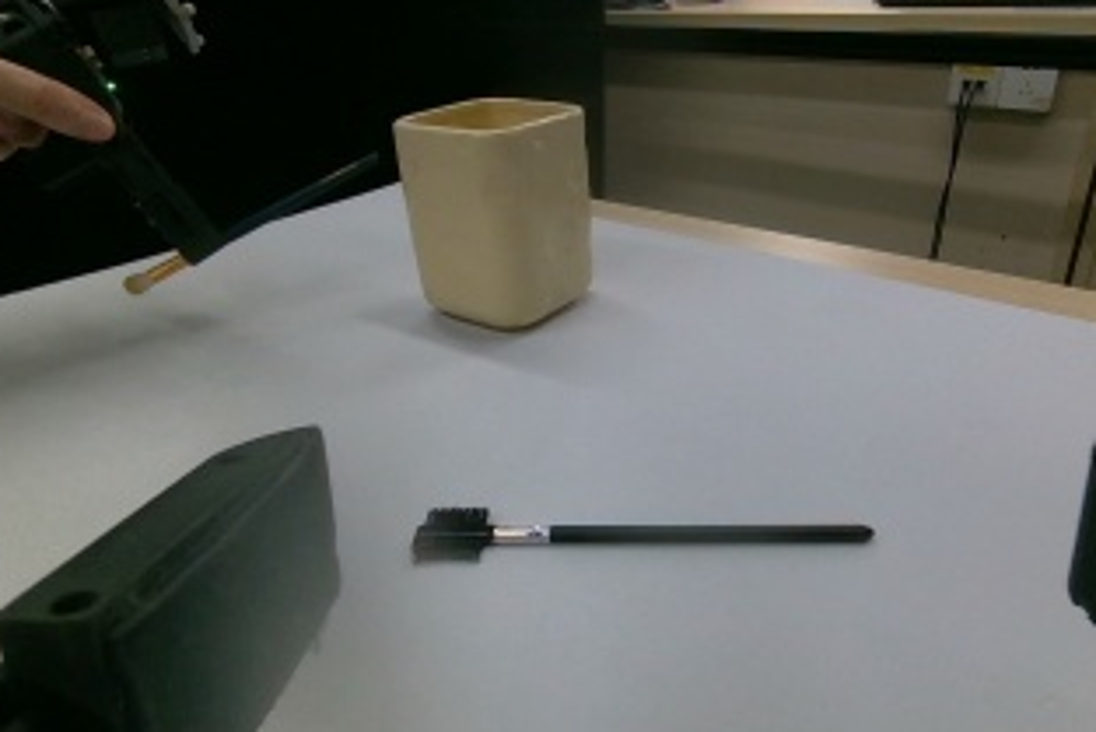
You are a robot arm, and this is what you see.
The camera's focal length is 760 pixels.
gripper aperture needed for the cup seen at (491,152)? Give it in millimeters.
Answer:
98
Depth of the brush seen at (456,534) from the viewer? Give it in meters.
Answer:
0.273
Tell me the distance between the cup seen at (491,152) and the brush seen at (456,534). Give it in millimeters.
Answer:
194
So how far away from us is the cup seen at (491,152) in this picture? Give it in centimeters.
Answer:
36.9
